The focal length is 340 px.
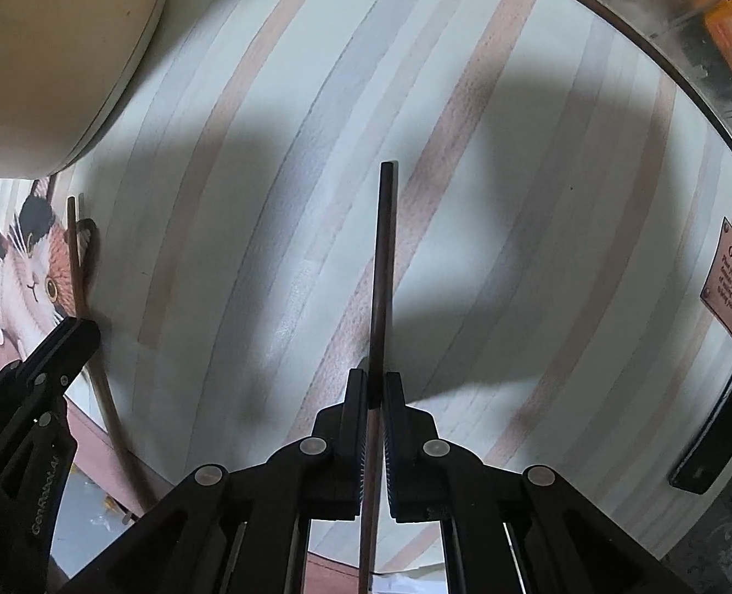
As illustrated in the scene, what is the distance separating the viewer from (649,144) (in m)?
0.116

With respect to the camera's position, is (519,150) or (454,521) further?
(519,150)

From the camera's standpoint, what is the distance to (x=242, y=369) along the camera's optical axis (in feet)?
0.541

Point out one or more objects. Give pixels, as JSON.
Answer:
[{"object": "dark chopstick", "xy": [382, 260]}]

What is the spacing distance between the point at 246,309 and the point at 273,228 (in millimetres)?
42

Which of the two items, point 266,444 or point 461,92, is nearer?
point 461,92

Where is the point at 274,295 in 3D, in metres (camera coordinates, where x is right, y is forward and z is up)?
(-0.042, 0.154, 0.001)

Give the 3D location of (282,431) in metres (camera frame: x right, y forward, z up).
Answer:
(-0.046, 0.171, -0.073)

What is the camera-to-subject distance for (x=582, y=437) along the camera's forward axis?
155 mm

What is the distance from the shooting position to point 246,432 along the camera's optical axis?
175mm

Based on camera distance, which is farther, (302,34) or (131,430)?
(131,430)

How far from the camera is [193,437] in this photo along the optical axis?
0.181 meters

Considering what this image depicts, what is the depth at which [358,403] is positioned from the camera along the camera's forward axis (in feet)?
0.341

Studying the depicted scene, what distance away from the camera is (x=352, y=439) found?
8.7 cm

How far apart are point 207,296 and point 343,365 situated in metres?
0.076

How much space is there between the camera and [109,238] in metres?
0.157

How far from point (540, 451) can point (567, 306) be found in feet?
0.277

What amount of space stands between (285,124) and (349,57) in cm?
4.2
